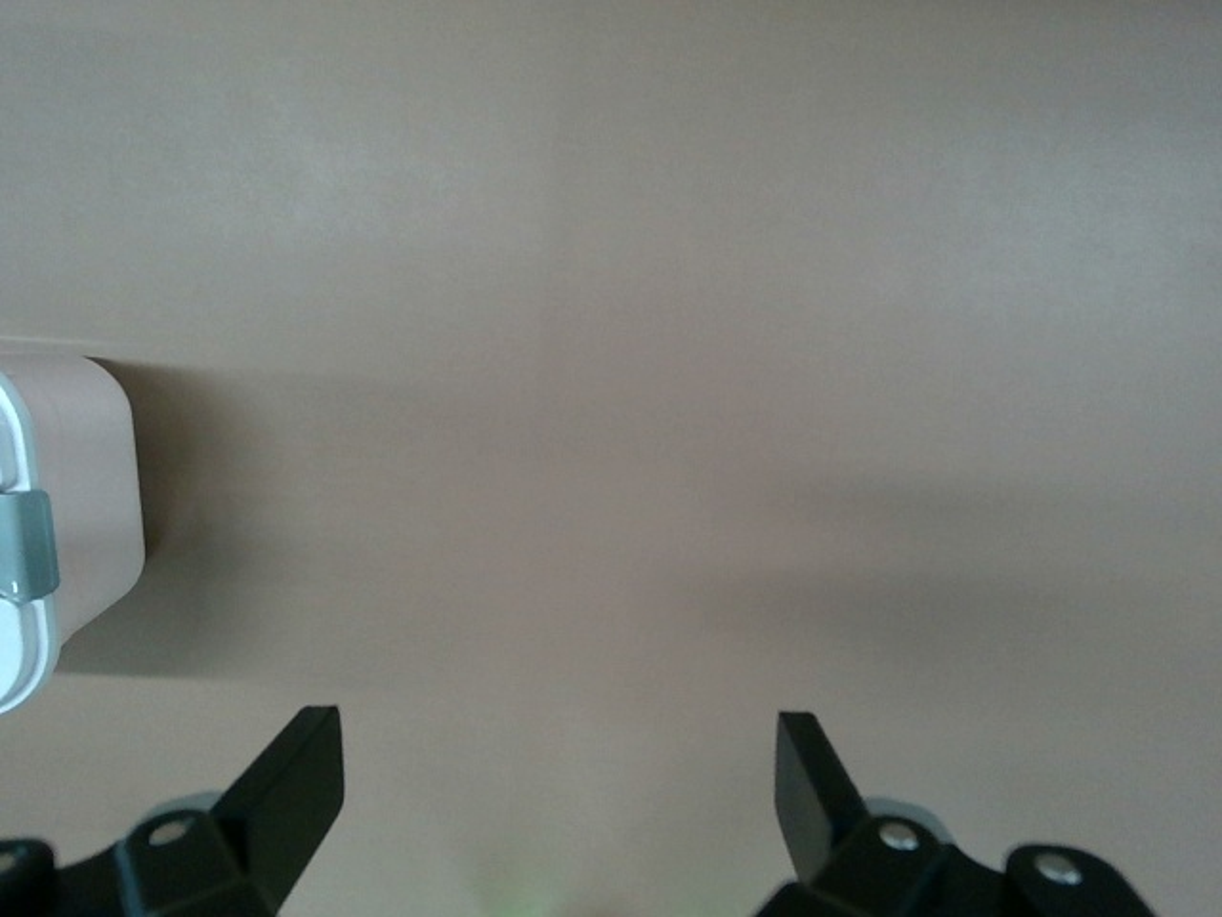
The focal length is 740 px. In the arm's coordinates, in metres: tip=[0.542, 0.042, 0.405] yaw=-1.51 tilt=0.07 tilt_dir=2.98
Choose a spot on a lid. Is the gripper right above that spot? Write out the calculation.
Lid: at (27, 533)
Where the gripper would land: (604, 441)
Error right in the image ~ -0.330 m
Error up in the image ~ -0.027 m
Image right, in the arm's axes = (cos(yaw), sin(yaw)) = (cos(-1.51), sin(-1.51)) = (0.061, -0.998)
Image up, in the arm's axes = (-sin(yaw), cos(yaw)) = (0.998, 0.061)
Move = error right * image right + error up * image up = -0.330 * (0.061, -0.998) + (-0.027) * (0.998, 0.061) = (-0.047, 0.328) m
New position = tip + move = (0.542, 0.042) + (-0.047, 0.328) = (0.495, 0.370) m
Length of the move = sqrt((-0.047)**2 + 0.328**2) = 0.331 m
Lined up (within 0.02 m)? 0.331 >= 0.02, so no
